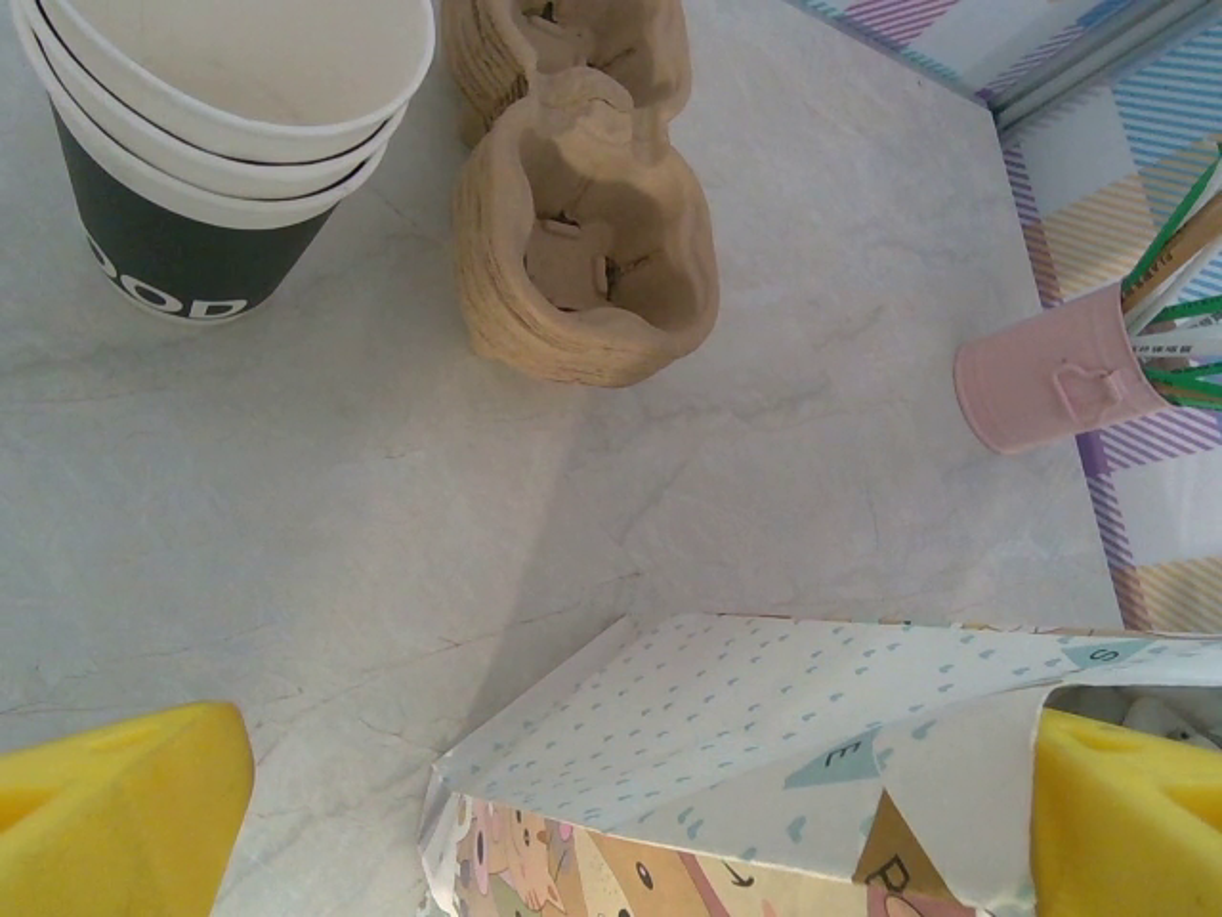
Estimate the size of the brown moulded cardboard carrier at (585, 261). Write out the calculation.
Physical span ≈ 12.7 cm
Edge pixels: (564, 73), (599, 384)
Apparent span = √((599 − 564)² + (384 − 73)²) = 313 px
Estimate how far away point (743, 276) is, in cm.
45.5
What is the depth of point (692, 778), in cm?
15.9
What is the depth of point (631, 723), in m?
0.230
